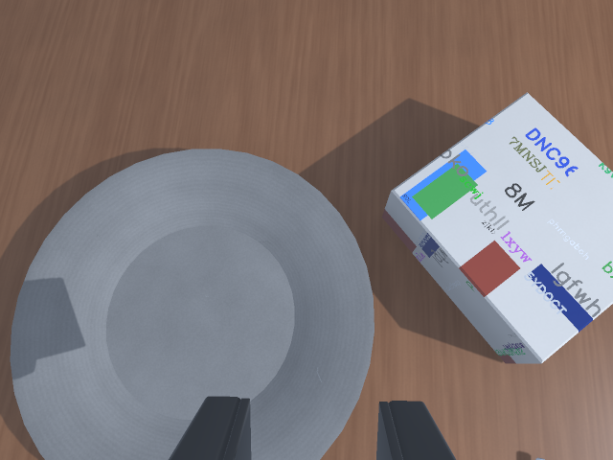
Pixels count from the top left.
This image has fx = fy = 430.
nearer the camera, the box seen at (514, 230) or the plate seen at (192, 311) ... the box
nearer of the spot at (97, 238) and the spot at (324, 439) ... the spot at (324, 439)
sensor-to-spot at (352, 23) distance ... 0.231 m
